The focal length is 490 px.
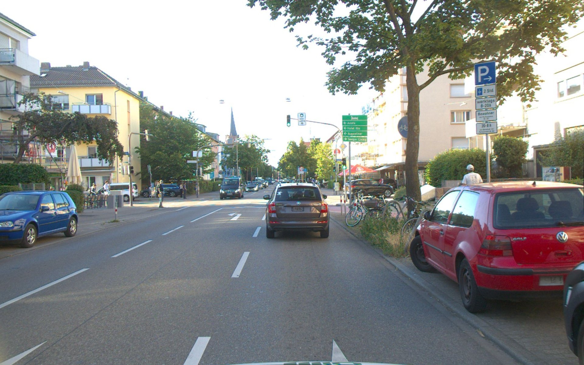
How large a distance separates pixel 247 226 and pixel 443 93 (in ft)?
138

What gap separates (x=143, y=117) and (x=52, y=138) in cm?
4203

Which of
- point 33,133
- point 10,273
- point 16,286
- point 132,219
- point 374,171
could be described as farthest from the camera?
point 374,171

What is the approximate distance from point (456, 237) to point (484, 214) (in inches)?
30.8

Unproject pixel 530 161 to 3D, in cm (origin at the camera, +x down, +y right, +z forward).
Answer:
(-99, 1324, 2781)

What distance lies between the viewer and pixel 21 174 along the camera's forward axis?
77.3ft

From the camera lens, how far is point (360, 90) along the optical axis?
13.8 metres

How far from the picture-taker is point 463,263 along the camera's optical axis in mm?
6159

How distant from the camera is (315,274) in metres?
8.14

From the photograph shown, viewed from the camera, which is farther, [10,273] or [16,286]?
[10,273]

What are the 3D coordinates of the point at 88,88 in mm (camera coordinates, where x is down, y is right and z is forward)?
(-9612, -23198, 54580)

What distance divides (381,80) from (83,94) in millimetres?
50389

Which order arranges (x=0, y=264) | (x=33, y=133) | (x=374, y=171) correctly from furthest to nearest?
1. (x=374, y=171)
2. (x=33, y=133)
3. (x=0, y=264)

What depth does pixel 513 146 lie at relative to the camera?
26.3 meters

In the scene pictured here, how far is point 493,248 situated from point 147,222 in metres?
17.8

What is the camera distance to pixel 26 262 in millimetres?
10614

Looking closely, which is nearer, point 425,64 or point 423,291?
point 423,291

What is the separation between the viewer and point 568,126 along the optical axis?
24.0 metres

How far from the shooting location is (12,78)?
3382 centimetres

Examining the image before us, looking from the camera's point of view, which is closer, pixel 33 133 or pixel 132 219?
pixel 132 219

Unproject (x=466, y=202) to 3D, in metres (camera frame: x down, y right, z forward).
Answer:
(0.28, 2.18, 6.33)

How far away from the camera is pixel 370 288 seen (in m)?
7.11

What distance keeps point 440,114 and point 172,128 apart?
32045 mm
